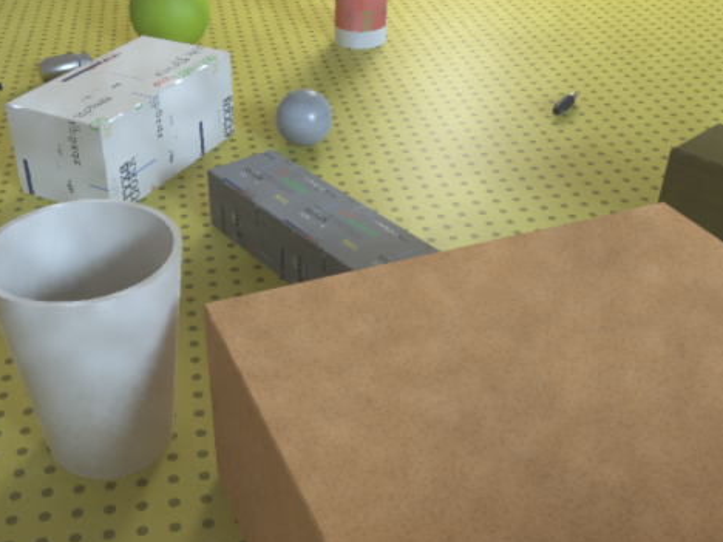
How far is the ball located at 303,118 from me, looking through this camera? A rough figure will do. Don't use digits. twenty-four inches
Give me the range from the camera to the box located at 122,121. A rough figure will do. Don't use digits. twenty-one inches
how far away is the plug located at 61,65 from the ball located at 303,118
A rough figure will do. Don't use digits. nine inches
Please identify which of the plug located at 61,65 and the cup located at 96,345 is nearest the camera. the cup
